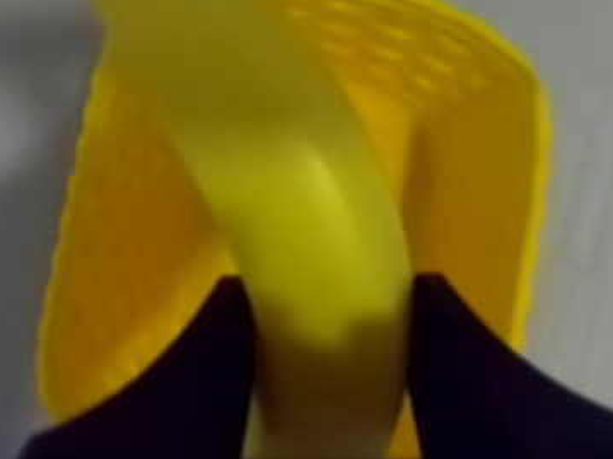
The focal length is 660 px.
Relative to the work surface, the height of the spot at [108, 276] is ten centimetres.
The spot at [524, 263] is twelve centimetres above the work surface.
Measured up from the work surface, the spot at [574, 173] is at zero centimetres.
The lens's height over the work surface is thirty-seven centimetres.
